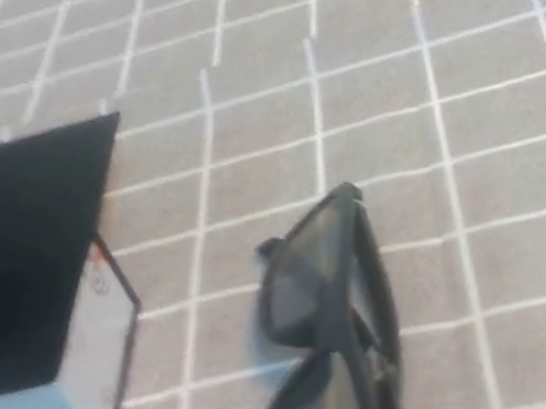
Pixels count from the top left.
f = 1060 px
Now determine: the surface at (x=96, y=393) or the surface at (x=179, y=87), which is farther from the camera? Reply in plain English.
Answer:
The surface at (x=179, y=87).
So how far is the surface at (x=433, y=245) from the surface at (x=273, y=71)? Reply in plain English.
Answer:
They're about 6.0 inches apart.
Is the surface at (x=273, y=71) nearer to the point the photo was taken from than the surface at (x=270, y=246)? Yes or no?
Answer:
no
Tell me the distance from the camera to the surface at (x=231, y=270). Reply in plain English.
Answer:
15.3 inches or so.
Find the distance between the surface at (x=71, y=23) and the camera. Reply in plain English.
Answer:
Estimated at 23.7 inches.
What's the camera depth reading for the surface at (x=433, y=245)? Reply in plain English.
Answer:
It's about 14.3 inches away.
I need the actual distance from the surface at (x=71, y=23) to the surface at (x=96, y=393), not the on-screen one. Reply in plain English.
Answer:
Around 12.3 inches.
